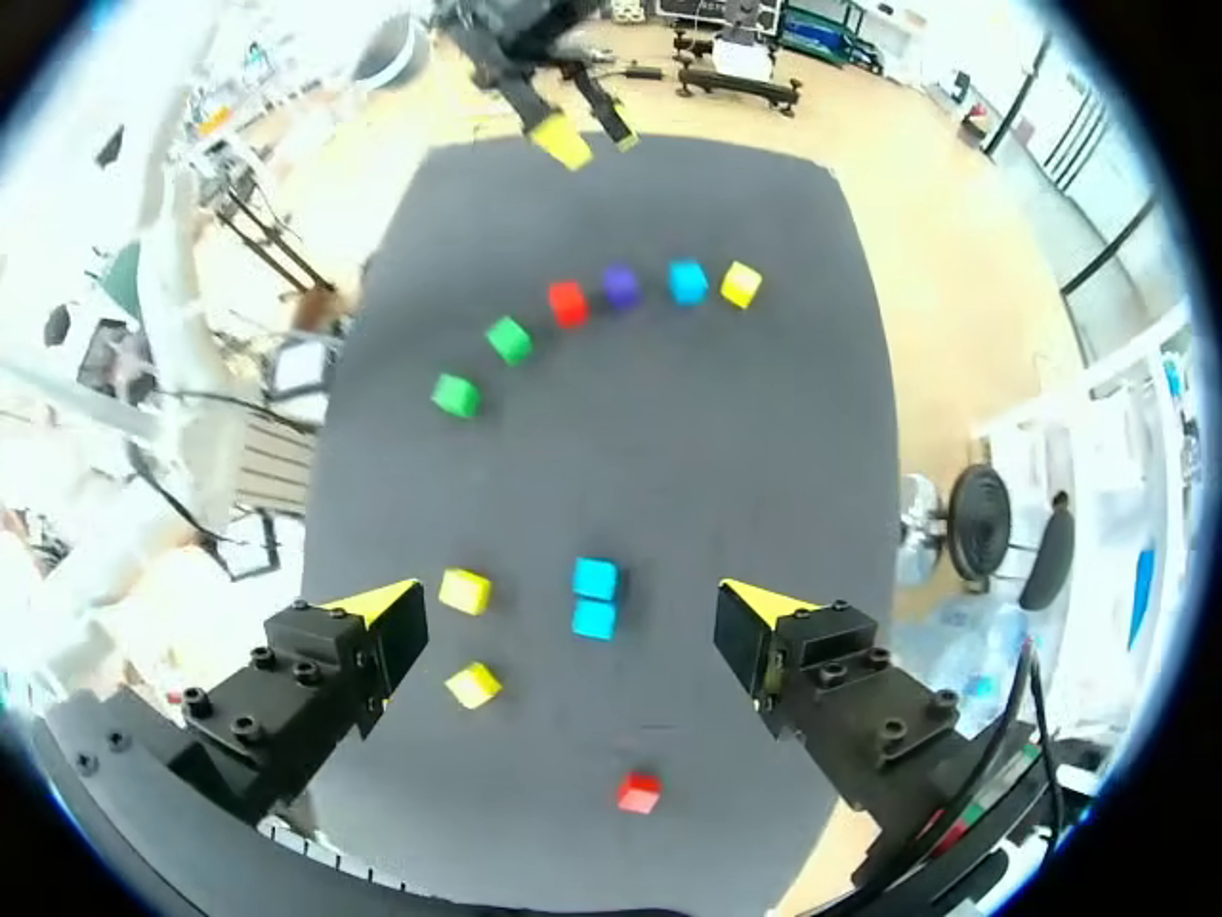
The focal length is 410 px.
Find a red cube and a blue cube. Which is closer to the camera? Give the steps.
Red cube: pixel (646, 788), depth ~ 28.3 cm
Blue cube: pixel (596, 577), depth ~ 32.9 cm
Compare the depths: 28.3 < 32.9
Answer: red cube
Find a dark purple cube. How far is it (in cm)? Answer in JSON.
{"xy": [621, 287], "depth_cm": 38.7}
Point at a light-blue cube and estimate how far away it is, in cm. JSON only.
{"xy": [690, 285], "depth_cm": 38.6}
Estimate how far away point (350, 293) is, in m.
1.381
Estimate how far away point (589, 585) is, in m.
0.328
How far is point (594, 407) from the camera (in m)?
0.392
